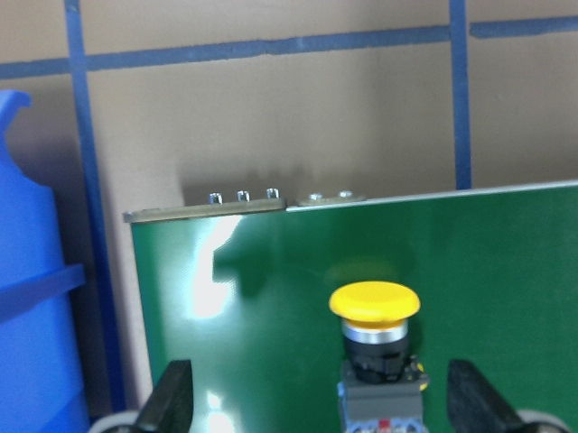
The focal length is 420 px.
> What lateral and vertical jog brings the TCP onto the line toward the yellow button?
2.6 cm right, then 1.1 cm up.
